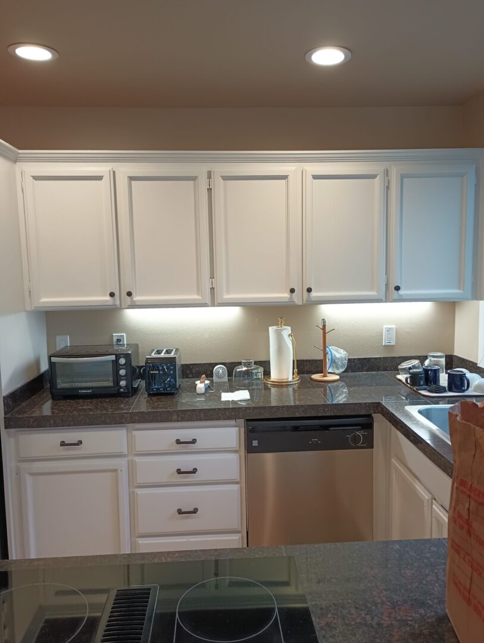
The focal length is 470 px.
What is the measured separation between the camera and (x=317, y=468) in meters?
2.22

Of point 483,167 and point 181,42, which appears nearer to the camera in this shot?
point 181,42

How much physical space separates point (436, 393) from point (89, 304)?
1.82 meters

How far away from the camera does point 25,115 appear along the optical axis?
8.49ft

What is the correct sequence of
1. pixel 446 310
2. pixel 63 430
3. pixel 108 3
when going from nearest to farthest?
pixel 108 3, pixel 63 430, pixel 446 310

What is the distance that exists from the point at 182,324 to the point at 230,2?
1.66m

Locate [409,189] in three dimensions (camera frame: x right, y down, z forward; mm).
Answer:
(895, -709, 2492)

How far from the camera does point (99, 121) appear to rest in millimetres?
2615

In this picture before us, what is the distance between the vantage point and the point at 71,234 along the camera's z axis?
7.89ft

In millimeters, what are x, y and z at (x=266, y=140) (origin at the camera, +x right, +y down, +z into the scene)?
(141, -1044, 2684)

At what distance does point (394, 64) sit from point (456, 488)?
2.01 metres

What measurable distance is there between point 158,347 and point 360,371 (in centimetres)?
124

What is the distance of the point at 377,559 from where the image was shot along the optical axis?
0.96 m

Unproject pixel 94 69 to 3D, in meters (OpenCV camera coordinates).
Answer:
(-0.66, -1.13, 2.09)

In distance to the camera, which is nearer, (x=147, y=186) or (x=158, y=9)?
(x=158, y=9)

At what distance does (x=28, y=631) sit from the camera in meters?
0.77

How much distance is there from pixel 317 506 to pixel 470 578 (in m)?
1.66

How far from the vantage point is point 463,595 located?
69 cm

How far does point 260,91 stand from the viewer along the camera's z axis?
7.88 ft

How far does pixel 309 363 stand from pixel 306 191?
1.02 m

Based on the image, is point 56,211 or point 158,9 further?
point 56,211

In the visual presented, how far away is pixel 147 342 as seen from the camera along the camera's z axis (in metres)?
2.78

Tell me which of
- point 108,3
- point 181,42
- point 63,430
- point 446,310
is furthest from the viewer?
point 446,310
